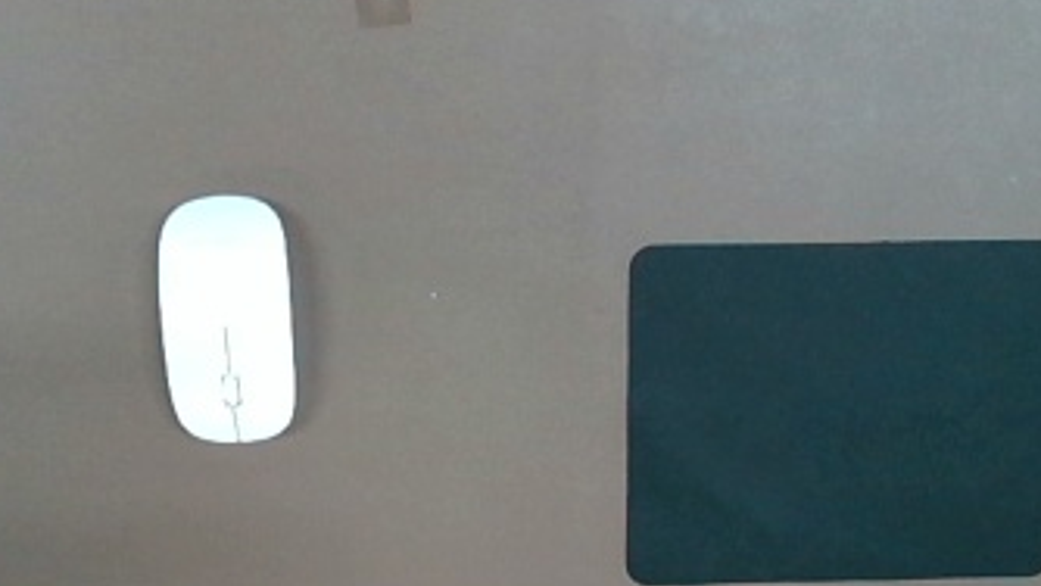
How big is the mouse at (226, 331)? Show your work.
Actual span ≈ 11.0 cm
Endpoints: (219, 198), (232, 440)
Span in the image = √((232 - 219)² + (440 - 198)²) = 242 px
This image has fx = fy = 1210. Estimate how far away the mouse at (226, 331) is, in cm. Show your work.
Distance from the camera = focal length · actual span / span in the image = 1210 · 11.0 / 242 = 55.0 cm
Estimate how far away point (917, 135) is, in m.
0.55
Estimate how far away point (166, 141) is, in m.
0.54
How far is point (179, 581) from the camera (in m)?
0.58
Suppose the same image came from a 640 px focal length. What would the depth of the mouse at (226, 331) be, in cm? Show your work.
Distance from the camera = focal length · actual span / span in the image = 640 · 11.0 / 242 = 29.1 cm
